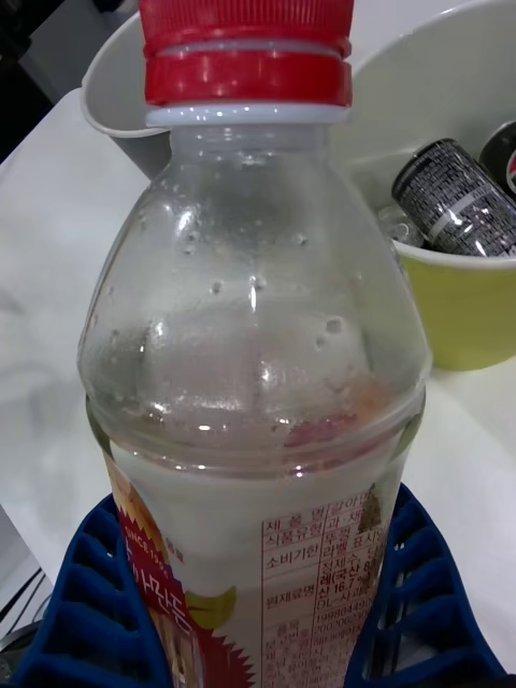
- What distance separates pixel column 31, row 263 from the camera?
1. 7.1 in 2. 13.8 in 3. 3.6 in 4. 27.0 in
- 4. 27.0 in
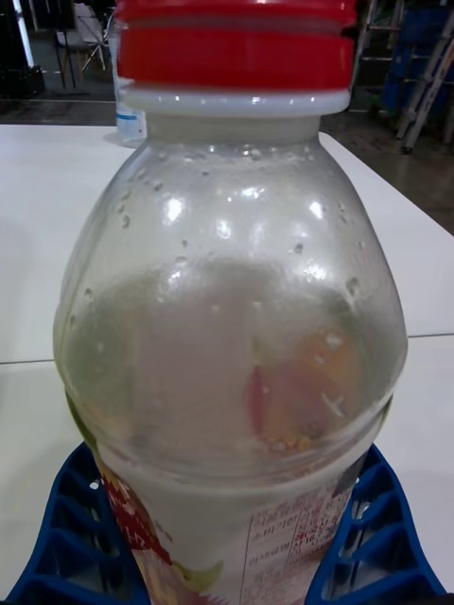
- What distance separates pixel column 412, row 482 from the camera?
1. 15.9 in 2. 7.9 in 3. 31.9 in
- 2. 7.9 in
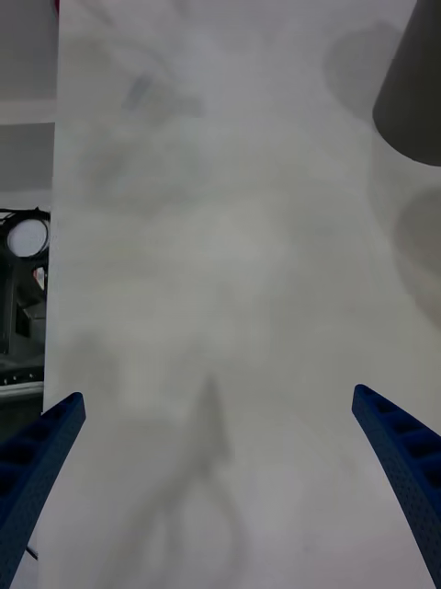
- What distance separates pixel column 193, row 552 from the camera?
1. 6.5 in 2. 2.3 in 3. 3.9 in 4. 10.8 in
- 4. 10.8 in
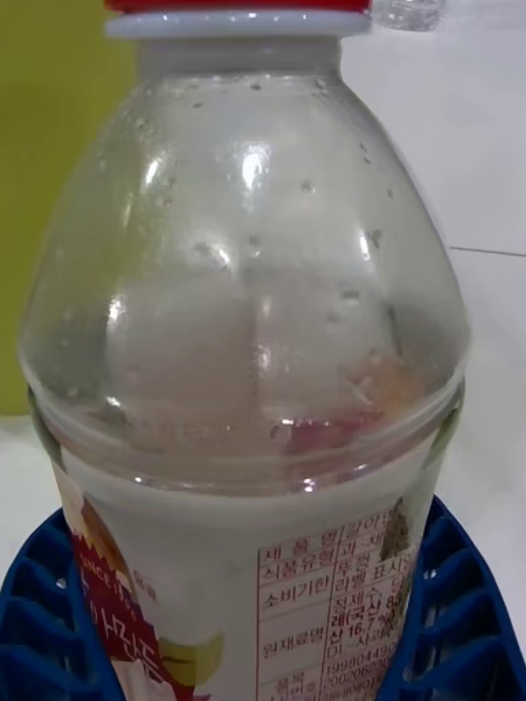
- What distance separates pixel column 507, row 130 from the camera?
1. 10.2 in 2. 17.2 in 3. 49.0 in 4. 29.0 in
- 2. 17.2 in
